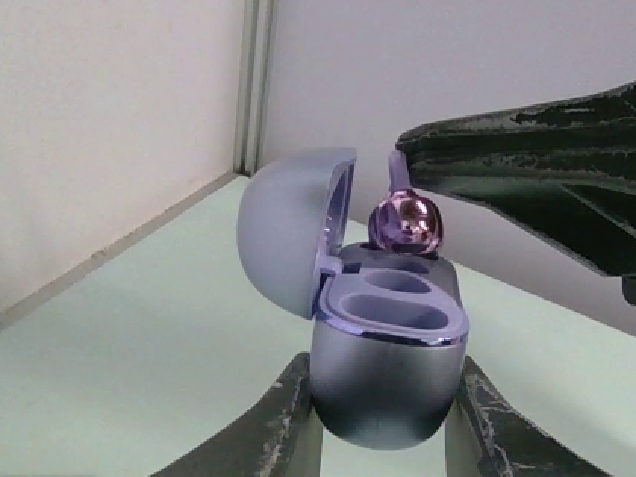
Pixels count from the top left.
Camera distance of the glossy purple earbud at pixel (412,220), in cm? 14.0 centimetres.
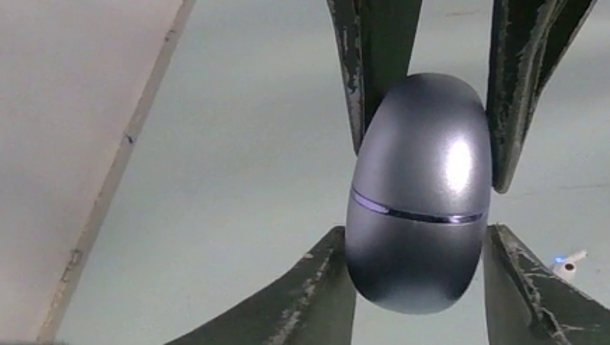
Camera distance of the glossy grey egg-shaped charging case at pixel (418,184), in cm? 11.6 centimetres.
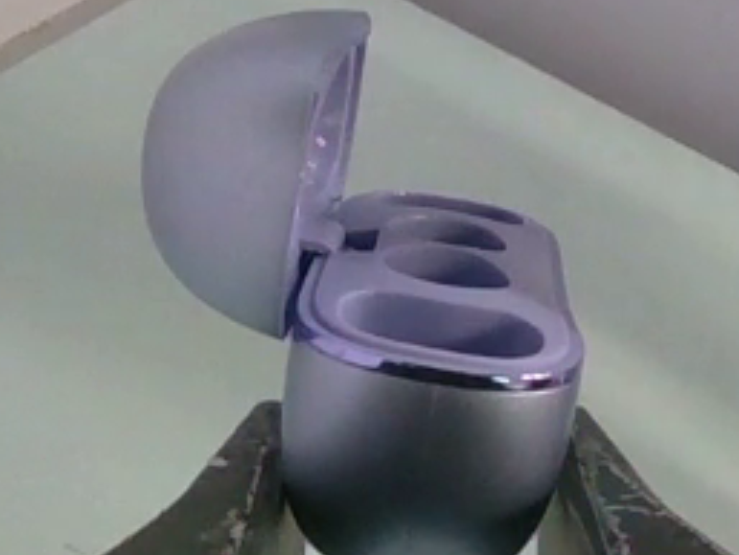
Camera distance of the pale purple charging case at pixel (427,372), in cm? 10.5 centimetres.
